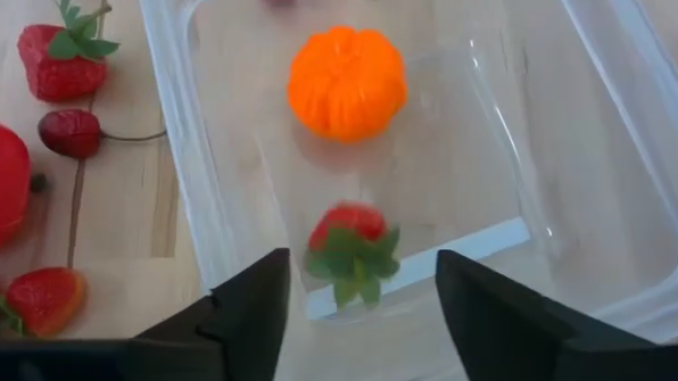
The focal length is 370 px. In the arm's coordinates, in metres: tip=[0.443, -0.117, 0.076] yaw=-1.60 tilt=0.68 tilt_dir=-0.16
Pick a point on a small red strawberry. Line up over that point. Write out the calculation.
Small red strawberry: at (352, 248)
Going straight down, the gripper lands at: (351, 275)
Offset right in the picture: about 0.001 m
Offset up in the picture: about 0.010 m
Picture right, in the arm's axes = (cos(yaw), sin(yaw)) = (cos(-1.60), sin(-1.60)) = (-0.029, -1.000)
Picture up, in the arm's axes = (-sin(yaw), cos(yaw)) = (1.000, -0.029)
Move = offset right * picture right + offset up * picture up = 0.001 * (-0.029, -1.000) + 0.010 * (1.000, -0.029) = (0.010, -0.001) m
Goal = tip + move = (0.443, -0.117) + (0.010, -0.001) = (0.453, -0.118) m
Distance to move = sqrt(0.010^2 + (-0.001)^2) = 0.010 m
Lined up before moving (within 0.02 m)? 0.010 < 0.02, so yes
